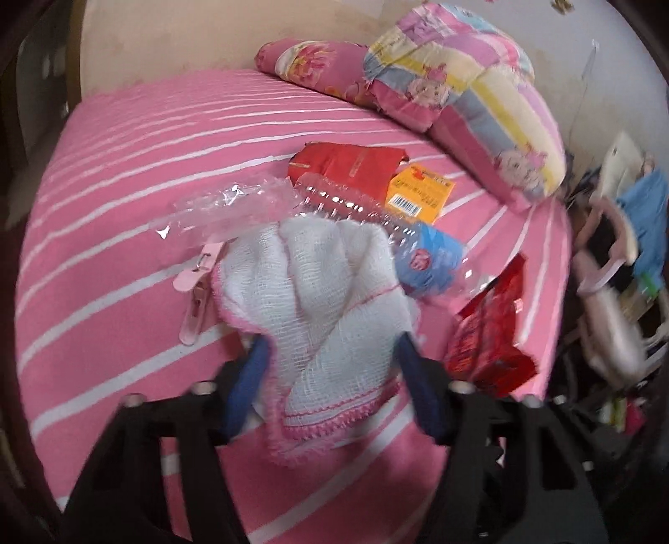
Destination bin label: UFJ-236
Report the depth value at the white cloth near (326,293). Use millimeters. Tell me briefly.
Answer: Somewhere near 133 millimeters.
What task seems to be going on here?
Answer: The gripper seems to be picking up or putting down a white cloth among the items on a bed.
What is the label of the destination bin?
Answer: The destination bin's label is UFJ-236.
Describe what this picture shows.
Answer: A gripper's two jaws are around a white cloth with pink edging on a pink and white striped bed, with a plastic bottle, a pink clip, a small orange box, red packets and pillows also on the bed.
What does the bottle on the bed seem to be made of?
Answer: It seems to be made of clear plastic.
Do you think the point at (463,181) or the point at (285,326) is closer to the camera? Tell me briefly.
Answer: The point at (285,326).
